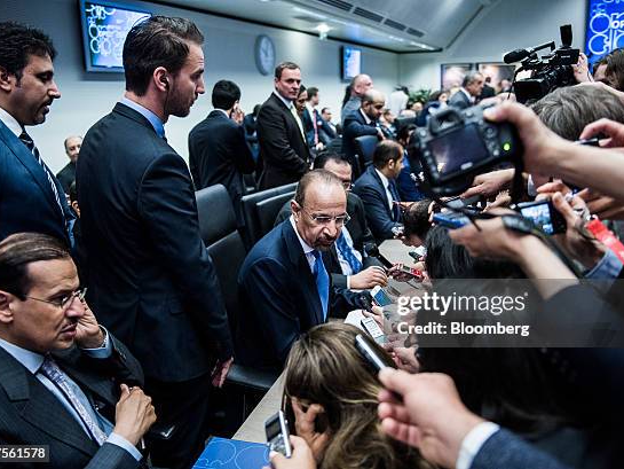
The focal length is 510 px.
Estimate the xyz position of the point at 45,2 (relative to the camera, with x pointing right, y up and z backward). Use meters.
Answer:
(-1.99, 1.73, -3.86)

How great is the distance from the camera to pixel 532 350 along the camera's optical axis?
64cm

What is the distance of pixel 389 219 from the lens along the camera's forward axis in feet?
10.2

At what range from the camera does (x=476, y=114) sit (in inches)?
28.8

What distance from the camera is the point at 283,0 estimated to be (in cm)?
540

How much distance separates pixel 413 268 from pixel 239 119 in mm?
3509

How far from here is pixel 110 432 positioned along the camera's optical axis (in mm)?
1311

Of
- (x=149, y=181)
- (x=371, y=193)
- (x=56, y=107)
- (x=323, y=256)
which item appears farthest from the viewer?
(x=56, y=107)

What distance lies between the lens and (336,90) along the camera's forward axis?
9947mm

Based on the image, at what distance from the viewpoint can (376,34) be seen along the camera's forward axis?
915 cm

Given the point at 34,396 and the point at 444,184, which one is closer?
the point at 444,184

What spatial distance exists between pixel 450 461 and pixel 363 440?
29 centimetres

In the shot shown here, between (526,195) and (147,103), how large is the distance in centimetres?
113

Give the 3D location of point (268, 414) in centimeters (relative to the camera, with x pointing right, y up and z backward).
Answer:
(-11, -46, -131)

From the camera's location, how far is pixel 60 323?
1211 millimetres

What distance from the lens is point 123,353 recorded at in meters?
1.47

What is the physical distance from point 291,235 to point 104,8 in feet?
11.6

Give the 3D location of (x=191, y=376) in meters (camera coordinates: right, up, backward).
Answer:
(-0.39, -0.46, -1.66)

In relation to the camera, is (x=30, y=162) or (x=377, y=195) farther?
(x=377, y=195)

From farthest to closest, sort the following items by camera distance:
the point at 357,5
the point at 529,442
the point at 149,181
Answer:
the point at 357,5, the point at 149,181, the point at 529,442

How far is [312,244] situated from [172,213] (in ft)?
1.79

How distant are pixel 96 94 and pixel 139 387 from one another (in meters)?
3.70

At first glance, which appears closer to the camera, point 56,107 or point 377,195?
point 377,195
